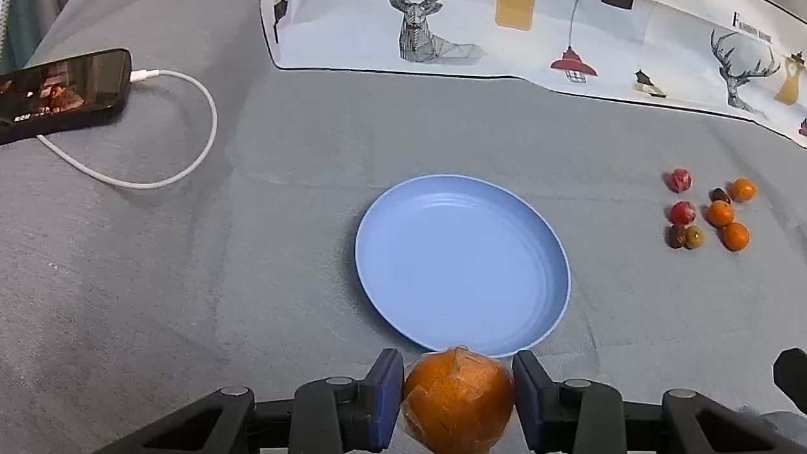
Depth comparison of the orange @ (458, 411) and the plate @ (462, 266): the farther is the plate.
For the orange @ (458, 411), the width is 1.2 in.
